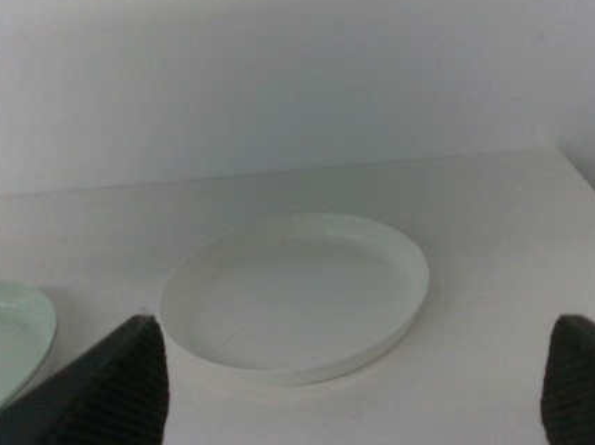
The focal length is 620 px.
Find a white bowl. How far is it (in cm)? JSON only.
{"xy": [295, 293], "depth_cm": 44.9}
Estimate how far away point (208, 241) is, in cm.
53.6
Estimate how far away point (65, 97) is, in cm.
61.9
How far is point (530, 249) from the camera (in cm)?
47.3
